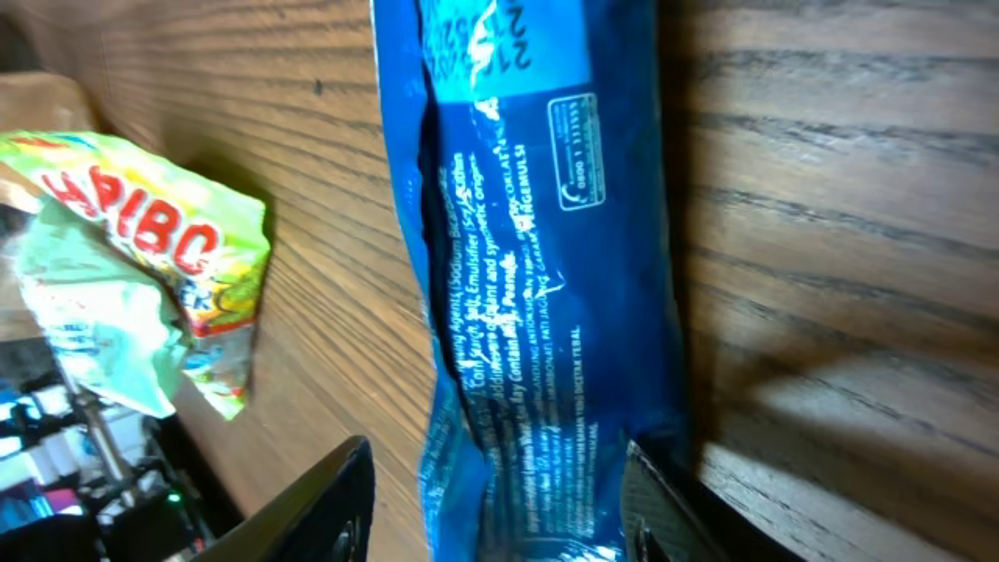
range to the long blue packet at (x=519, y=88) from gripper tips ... 66mm
